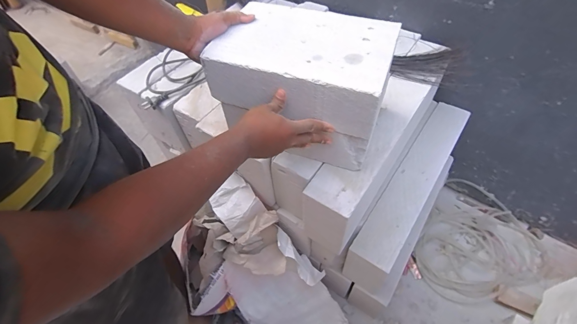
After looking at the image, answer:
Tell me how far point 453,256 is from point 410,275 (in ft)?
0.537

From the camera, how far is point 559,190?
89.5 centimetres

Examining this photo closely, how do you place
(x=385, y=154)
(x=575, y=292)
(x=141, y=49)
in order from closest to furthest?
(x=575, y=292) < (x=385, y=154) < (x=141, y=49)

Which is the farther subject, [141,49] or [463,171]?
[141,49]

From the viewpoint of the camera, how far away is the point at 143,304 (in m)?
0.464

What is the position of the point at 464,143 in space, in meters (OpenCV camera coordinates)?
(0.594, -0.062, 1.003)

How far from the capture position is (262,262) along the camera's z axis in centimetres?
74.6

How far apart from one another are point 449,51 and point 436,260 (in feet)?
2.237

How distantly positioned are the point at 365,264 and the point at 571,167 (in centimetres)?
66.6

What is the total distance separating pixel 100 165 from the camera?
40.7cm

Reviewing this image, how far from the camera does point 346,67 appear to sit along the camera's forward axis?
0.458 meters

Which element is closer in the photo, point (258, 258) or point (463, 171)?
point (258, 258)

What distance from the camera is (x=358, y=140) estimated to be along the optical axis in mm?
509

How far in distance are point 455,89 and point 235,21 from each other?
2.249 feet

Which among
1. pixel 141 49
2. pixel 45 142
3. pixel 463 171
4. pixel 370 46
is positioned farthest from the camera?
pixel 141 49

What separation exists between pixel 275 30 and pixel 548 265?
112.5 centimetres

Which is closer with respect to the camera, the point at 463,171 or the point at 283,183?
the point at 283,183

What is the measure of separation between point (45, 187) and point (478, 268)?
3.812 feet

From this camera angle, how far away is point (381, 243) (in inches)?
26.90

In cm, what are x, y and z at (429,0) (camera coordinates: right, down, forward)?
(37.0, -42.4, 77.7)

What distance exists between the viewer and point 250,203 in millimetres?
737

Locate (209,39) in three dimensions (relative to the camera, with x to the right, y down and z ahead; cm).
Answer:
(-13.7, -21.2, 51.5)

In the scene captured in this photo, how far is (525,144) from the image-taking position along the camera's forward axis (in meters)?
0.872
